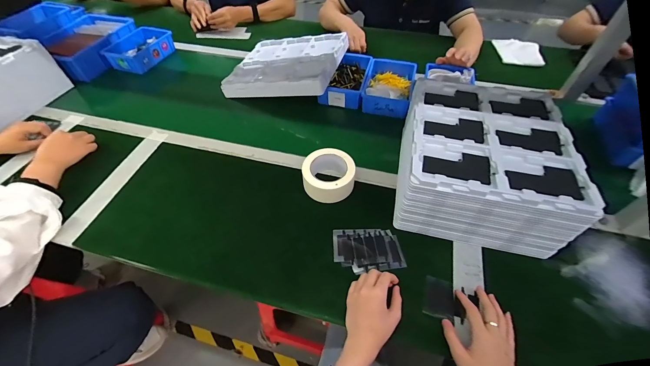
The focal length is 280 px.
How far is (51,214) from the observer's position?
530 mm

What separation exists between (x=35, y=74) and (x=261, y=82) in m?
0.609

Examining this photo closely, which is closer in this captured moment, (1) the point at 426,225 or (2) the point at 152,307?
(1) the point at 426,225

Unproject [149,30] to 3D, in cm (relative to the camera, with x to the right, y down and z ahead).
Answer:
(-61.7, -53.7, 98.8)

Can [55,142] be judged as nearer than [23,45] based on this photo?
Yes

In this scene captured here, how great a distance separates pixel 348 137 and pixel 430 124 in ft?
0.993

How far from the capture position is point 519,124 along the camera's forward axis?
21.21 inches

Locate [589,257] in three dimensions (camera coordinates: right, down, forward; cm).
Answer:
(48.2, 13.6, 51.3)

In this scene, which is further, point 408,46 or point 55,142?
point 408,46

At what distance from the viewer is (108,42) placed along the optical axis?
0.911 meters

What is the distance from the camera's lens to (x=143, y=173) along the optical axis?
648 mm

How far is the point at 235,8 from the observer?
1.068m

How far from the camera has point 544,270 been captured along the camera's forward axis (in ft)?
1.657

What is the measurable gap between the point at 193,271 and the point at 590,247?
0.720m

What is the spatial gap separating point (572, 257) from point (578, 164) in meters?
0.182

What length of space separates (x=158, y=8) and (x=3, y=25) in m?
0.534

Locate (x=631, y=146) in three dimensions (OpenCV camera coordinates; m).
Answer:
(0.654, -0.078, 0.601)

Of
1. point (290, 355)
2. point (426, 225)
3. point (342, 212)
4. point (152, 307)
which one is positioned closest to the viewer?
point (426, 225)

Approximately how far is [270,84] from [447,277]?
61.9 centimetres

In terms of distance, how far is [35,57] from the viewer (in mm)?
755

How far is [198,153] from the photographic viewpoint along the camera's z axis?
689mm

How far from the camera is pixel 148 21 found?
1.247 meters

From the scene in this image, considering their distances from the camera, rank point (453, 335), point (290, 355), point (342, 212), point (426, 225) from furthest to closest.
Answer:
point (290, 355) → point (342, 212) → point (426, 225) → point (453, 335)
